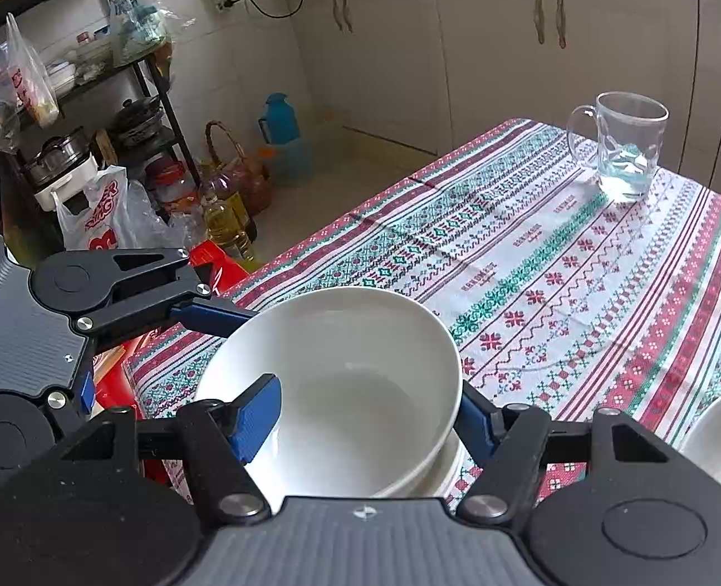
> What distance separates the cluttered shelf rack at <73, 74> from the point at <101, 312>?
1257 mm
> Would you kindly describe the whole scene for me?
A black gripper with blue pads is positioned around a white bowl at a table with a patterned cloth, and a clear glass mug stands farther back. Behind the table there are pale cupboards, a rack crowded with pots and bags, and various items on the floor, including a wicker basket and a bottle of yellow liquid.
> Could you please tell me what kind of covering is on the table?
The table is covered with a patterned cloth that has rows of decorative stripes and motifs.
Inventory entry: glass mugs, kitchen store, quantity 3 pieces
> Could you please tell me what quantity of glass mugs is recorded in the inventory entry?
The inventory entry records 3 pieces.
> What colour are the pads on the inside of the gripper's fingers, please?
Dark blue
